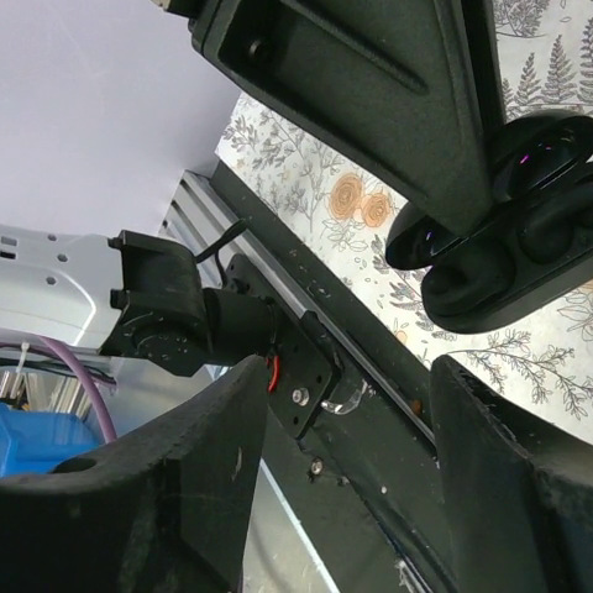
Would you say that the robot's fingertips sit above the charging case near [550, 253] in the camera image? no
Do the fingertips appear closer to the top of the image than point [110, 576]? yes
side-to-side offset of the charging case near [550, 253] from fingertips right 52 mm
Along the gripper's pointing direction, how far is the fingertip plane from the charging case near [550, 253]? 16 mm
